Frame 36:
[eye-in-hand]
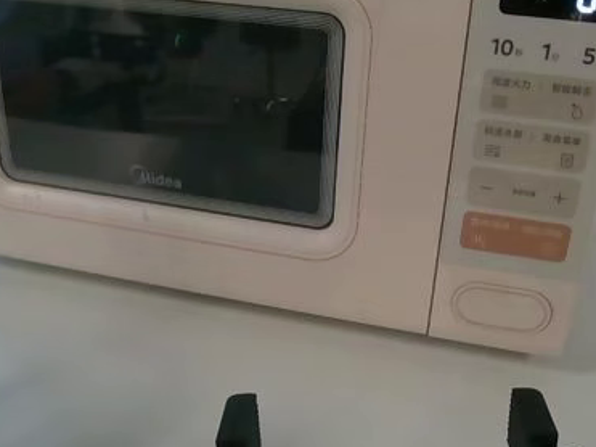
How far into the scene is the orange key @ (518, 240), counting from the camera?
34.2 cm.
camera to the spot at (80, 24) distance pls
36.9 cm.
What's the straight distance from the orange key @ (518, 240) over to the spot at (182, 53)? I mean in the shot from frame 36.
21.5 cm.
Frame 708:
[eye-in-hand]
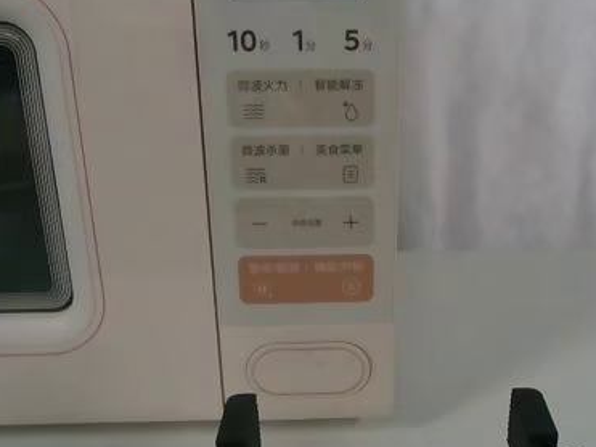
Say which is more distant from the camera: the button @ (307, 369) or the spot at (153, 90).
The button @ (307, 369).
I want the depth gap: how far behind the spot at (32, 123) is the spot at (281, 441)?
4.9 cm.
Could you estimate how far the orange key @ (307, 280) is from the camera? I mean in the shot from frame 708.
28.0 cm.
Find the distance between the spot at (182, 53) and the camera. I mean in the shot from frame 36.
36.1 cm.
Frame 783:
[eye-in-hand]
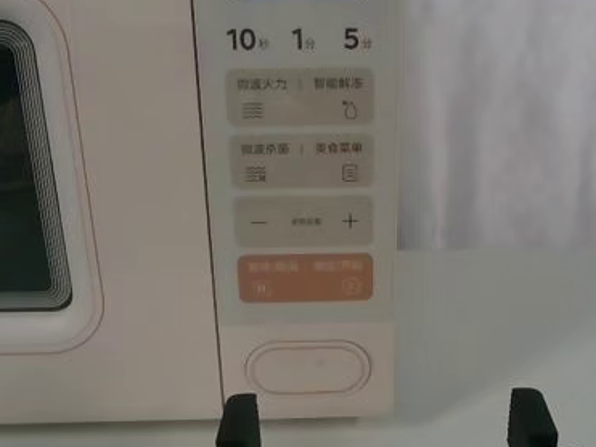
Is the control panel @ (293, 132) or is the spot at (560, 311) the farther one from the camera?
The spot at (560, 311).
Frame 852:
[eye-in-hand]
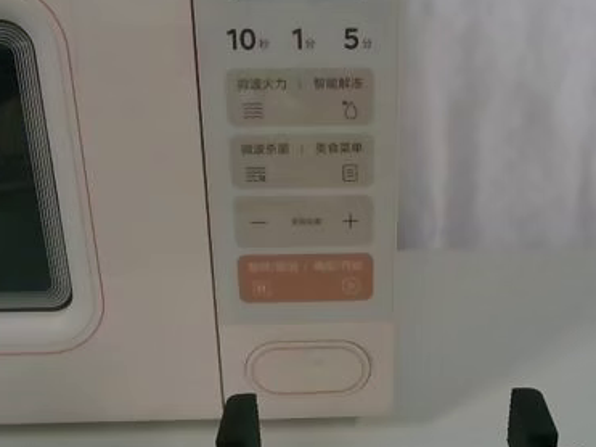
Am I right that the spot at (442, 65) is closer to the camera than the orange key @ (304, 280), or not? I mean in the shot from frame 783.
No.
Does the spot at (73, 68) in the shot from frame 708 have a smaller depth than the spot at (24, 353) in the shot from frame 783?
Yes.
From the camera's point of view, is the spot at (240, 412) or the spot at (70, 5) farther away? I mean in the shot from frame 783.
The spot at (70, 5).
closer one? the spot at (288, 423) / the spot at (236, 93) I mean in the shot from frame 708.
The spot at (236, 93).
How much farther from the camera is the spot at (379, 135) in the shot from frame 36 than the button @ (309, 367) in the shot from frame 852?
4.8 cm.
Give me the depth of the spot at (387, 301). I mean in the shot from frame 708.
28.3 cm.
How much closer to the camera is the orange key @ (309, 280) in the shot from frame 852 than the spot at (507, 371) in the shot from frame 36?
9.7 cm.
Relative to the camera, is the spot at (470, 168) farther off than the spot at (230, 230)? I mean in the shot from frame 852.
Yes.
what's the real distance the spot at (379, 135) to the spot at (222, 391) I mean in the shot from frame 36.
16.4 cm.
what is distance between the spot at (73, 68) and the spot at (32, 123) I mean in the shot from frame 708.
3.0 cm.
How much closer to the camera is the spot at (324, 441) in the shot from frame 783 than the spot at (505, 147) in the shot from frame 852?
26.3 cm.
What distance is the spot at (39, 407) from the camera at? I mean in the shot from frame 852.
31.0 cm.
